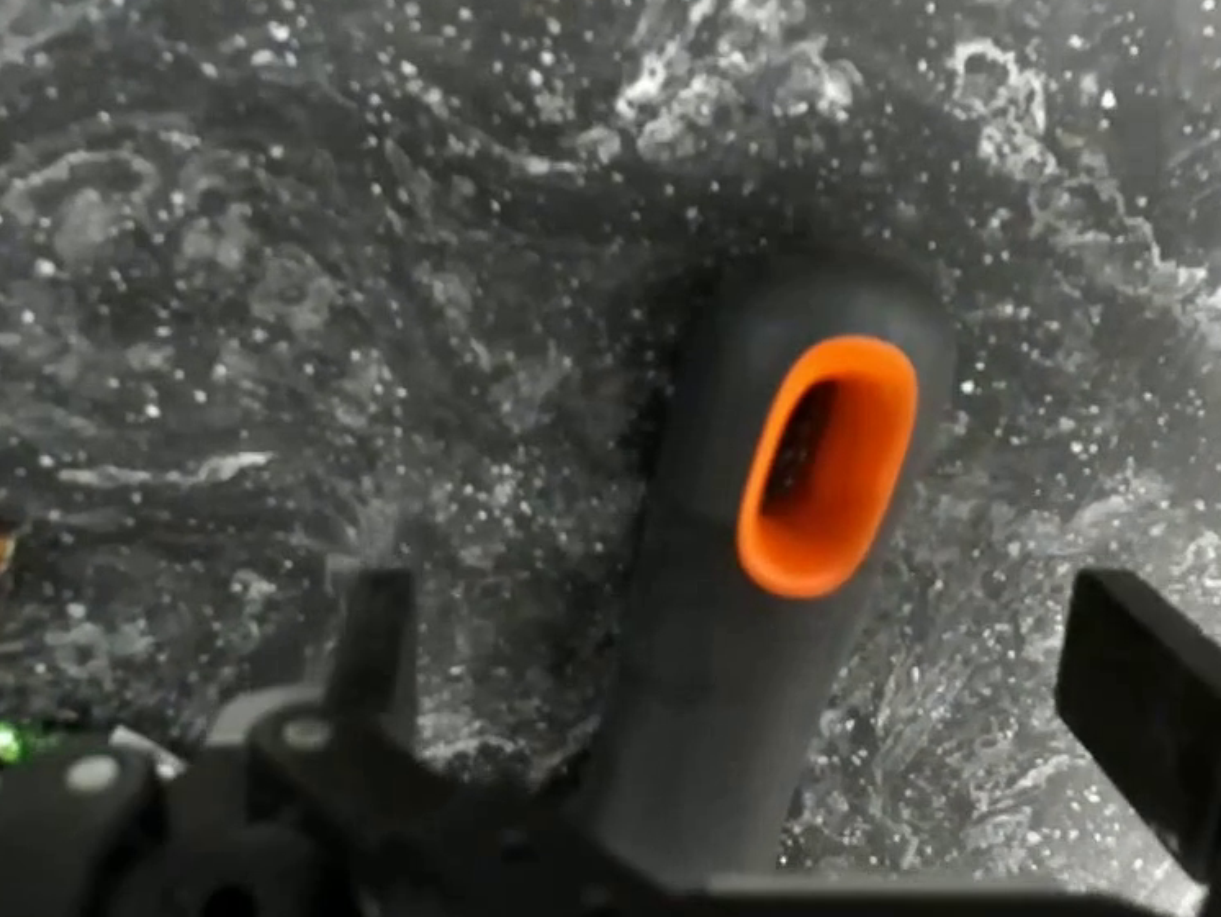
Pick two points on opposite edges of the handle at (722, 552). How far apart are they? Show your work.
Physical span: about 3.2 cm
Opposite edges: (641, 522), (863, 606)
Span in pixels = sqrt((863 - 641)^2 + (606 - 522)^2) = 237 px
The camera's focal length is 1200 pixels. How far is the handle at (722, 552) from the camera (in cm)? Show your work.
Distance from the camera = focal length * physical span / span in pixels = 1200 * 3.2 / 237 = 16.2 cm
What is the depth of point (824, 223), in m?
0.164
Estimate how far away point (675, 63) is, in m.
0.151
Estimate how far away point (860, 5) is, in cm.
15.1
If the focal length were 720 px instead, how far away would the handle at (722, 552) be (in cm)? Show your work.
Distance from the camera = focal length * physical span / span in pixels = 720 * 3.2 / 237 = 9.7 cm
